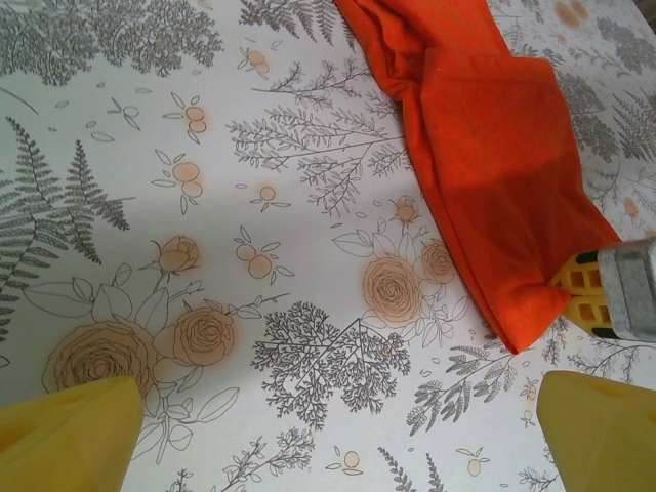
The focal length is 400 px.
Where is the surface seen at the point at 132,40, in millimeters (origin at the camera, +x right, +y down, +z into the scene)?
(-109, -113, 216)

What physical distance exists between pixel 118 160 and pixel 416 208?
0.566 ft

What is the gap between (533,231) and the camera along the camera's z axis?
275 millimetres

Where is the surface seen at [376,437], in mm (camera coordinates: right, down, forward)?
(22, 94, 195)

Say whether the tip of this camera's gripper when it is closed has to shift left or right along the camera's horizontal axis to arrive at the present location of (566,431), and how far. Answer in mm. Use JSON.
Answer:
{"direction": "right", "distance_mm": 48}

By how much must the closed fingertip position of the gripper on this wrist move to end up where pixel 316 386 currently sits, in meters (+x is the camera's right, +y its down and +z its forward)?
(-0.009, 0.033, 0.098)

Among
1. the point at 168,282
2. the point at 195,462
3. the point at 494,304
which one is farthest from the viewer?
the point at 494,304

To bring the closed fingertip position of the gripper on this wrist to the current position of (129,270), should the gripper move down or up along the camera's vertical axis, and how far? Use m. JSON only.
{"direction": "up", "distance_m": 0.024}

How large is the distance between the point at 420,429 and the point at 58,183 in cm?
21.0

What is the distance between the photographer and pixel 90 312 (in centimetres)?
16.4

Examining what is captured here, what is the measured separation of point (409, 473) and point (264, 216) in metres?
0.148

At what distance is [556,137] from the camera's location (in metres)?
0.310

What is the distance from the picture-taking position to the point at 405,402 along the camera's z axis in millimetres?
208

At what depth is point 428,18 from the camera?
293 mm

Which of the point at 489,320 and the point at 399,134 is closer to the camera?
the point at 489,320

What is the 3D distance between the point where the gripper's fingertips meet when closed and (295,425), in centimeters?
10.2

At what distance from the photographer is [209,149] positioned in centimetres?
21.2

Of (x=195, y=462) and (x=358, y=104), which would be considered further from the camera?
(x=358, y=104)

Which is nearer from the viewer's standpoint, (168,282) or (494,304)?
(168,282)

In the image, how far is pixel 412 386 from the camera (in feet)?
0.698

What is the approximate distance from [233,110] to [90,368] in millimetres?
150

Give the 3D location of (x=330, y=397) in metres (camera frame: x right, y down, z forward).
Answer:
(0.000, 0.073, 0.193)

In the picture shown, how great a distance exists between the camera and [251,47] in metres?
0.249

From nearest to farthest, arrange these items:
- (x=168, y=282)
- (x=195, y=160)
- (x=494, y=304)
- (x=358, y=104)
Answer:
(x=168, y=282), (x=195, y=160), (x=494, y=304), (x=358, y=104)

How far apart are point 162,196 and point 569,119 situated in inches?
12.53

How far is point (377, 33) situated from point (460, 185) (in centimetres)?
12.8

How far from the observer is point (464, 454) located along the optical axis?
0.694 ft
